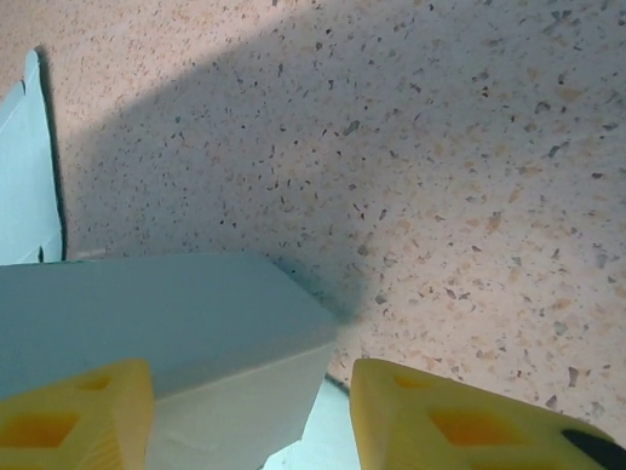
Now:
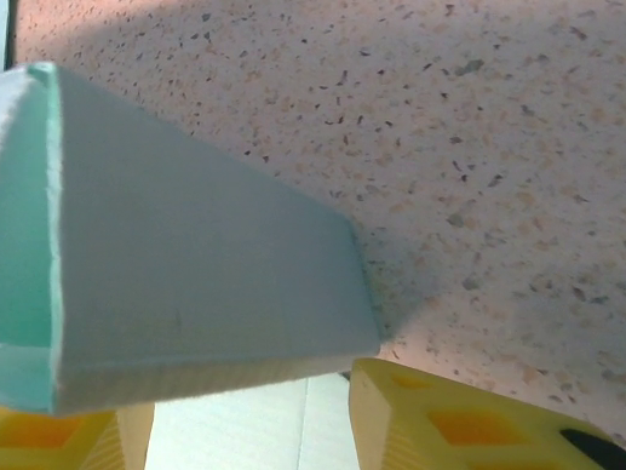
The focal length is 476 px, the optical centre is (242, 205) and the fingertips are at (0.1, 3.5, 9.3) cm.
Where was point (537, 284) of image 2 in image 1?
[422, 291]
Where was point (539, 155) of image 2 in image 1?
[407, 189]
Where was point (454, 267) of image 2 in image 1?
[368, 287]
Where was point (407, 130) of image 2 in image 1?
[320, 184]
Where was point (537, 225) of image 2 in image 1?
[415, 245]
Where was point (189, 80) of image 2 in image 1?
[175, 171]
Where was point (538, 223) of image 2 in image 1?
[415, 243]
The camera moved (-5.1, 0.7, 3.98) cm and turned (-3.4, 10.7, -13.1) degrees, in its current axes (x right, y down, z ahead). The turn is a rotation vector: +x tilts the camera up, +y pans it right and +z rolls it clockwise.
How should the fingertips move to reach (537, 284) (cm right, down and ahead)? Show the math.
In image 1: (422, 291)
Lens distortion: small
Without the rotation = (422, 291) rotated by (3.4, -10.7, 13.1) degrees = (306, 285)
Shift in x = 306 − 537 = -231 px
Pixels from centre = 306 − 242 = 64 px
Depth = (focal length × move right − pixels from centre × move ahead) ÷ shift = (476 × (-5.1) − 64 × 3.98) ÷ (-231) = (-2427.6 − 254.72) ÷ (-231) = -2682.32 ÷ (-231) = 11.6 cm
Right of the camera = (x − centre x) × depth ÷ focal length = (537 − 242) × 11.6 ÷ 476 = 7.2 cm
Down from the camera = (y − centre y) × depth ÷ focal length = (284 − 205) × 11.6 ÷ 476 = 1.9 cm
Offset = (right, down, depth) − fingertips = (7.2, 1.9, 11.6) − (0.1, 3.5, 9.3) = (7.1, -1.6, 2.3) cm
Between the fingers? no
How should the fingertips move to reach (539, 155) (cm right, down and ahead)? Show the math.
In image 1: (407, 189)
Lens distortion: small
Without the rotation = (407, 189) rotated by (3.4, -10.7, 13.1) degrees = (316, 189)
Shift in x = 316 − 539 = -223 px
Pixels from centre = 316 − 242 = 74 px
Depth = (focal length × move right − pixels from centre × move ahead) ÷ shift = (476 × (-5.1) − 74 × 3.98) ÷ (-223) = (-2427.6 − 294.52) ÷ (-223) = -2722.12 ÷ (-223) = 12.2 cm
Right of the camera = (x − centre x) × depth ÷ focal length = (539 − 242) × 12.2 ÷ 476 = 7.6 cm
Down from the camera = (y − centre y) × depth ÷ focal length = (155 − 205) × 12.2 ÷ 476 = -1.3 cm
Offset = (right, down, depth) − fingertips = (7.6, -1.3, 12.2) − (0.1, 3.5, 9.3) = (7.5, -4.8, 2.9) cm
Between the fingers? no
